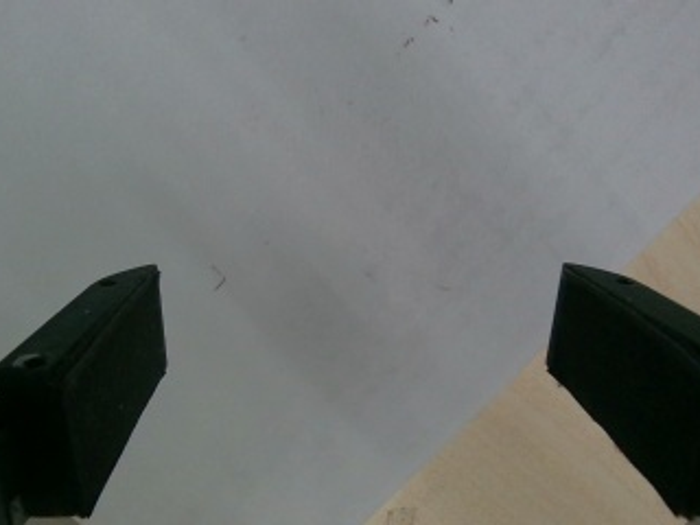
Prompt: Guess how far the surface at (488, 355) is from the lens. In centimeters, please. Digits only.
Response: 18

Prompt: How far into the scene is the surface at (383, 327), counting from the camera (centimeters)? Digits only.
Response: 18

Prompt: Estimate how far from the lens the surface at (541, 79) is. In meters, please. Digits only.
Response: 0.18

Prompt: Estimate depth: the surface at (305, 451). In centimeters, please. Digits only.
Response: 18

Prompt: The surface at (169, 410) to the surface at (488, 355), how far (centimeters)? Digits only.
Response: 12

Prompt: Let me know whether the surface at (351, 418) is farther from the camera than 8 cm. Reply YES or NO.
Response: YES

